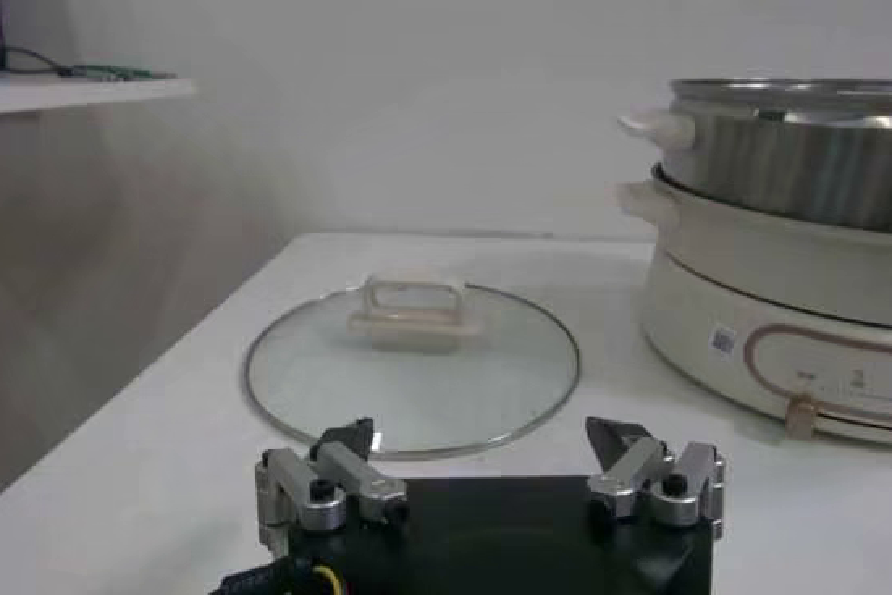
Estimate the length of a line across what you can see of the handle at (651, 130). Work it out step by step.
Physical size ≈ 4.9 cm
Endpoints: (624, 130), (694, 130)
Size in the image = 694 − 624 = 70 px
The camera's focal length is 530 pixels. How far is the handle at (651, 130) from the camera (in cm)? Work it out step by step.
Distance from the camera = focal length × physical size / size in the image = 530 × 4.9 / 70 = 37.1 cm
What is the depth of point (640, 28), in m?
0.65
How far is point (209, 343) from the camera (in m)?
0.48
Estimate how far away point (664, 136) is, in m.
0.39
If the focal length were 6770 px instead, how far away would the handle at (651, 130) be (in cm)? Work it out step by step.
Distance from the camera = focal length × physical size / size in the image = 6770 × 4.9 / 70 = 473.9 cm
